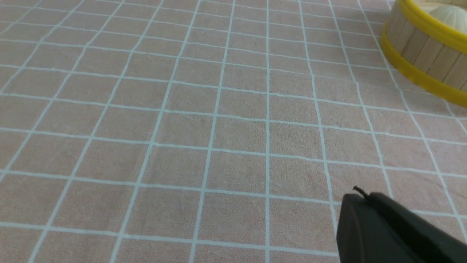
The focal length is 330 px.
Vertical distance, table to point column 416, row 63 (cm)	1.6
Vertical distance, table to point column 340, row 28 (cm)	0.0
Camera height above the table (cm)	19.9
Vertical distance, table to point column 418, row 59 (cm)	2.0
